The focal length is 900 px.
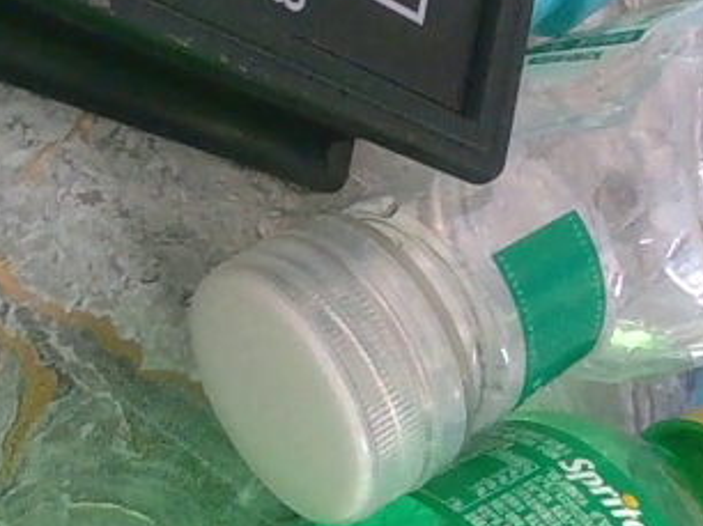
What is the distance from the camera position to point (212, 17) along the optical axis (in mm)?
103

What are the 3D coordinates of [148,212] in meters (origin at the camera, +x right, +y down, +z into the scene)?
(-0.031, -0.008, 0.143)

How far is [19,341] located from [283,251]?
43 mm

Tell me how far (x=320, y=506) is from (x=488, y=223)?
45 mm

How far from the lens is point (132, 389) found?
142mm

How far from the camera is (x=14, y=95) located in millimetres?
131

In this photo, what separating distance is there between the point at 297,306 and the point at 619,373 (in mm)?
63

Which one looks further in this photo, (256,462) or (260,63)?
(256,462)

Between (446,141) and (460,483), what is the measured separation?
0.162 feet

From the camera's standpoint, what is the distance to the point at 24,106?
5.19 inches

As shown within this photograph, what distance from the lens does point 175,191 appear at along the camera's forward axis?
0.478 feet

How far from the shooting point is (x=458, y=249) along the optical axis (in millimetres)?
122

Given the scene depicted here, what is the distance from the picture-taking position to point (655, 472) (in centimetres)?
14.4

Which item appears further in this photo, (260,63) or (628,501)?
(628,501)

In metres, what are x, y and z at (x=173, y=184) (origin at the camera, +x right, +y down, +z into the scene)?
(-0.028, -0.012, 0.145)

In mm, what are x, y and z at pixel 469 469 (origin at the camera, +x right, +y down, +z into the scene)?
(18, 31, 135)

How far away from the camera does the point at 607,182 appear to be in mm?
135

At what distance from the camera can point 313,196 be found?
0.16m

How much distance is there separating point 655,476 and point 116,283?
0.297 feet

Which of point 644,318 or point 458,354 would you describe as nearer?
point 458,354

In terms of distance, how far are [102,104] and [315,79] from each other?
3.8cm
